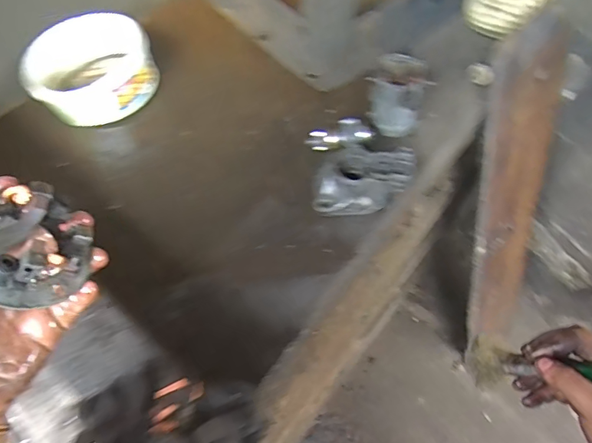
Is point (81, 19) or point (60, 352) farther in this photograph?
point (81, 19)

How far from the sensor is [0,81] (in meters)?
0.73

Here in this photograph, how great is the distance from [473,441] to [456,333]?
30.3 centimetres

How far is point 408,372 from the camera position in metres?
1.27

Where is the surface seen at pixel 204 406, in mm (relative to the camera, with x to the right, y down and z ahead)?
(-81, 164, 382)

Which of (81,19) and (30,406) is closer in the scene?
(30,406)

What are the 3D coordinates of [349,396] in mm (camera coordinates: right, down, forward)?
(154, 506, 1246)

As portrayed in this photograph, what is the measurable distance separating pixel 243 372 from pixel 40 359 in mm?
287

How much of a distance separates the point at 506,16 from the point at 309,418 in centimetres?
106.9

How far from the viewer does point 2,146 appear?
0.74 metres

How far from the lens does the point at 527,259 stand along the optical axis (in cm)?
121.9

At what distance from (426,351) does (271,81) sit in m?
0.92

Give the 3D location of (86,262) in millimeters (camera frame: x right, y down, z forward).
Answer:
(-137, 27, 282)

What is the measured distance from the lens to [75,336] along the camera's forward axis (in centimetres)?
43.7

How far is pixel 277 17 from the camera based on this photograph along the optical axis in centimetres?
84.9

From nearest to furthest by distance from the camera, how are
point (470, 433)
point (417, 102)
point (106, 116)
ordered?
point (417, 102)
point (106, 116)
point (470, 433)

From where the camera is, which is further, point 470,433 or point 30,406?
point 470,433

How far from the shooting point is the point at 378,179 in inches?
23.91

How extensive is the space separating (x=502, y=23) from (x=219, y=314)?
701mm

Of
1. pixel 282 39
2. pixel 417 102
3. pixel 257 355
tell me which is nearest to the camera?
pixel 257 355

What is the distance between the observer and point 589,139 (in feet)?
2.96

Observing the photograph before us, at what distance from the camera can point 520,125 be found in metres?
0.81

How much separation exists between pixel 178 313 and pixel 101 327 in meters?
0.14
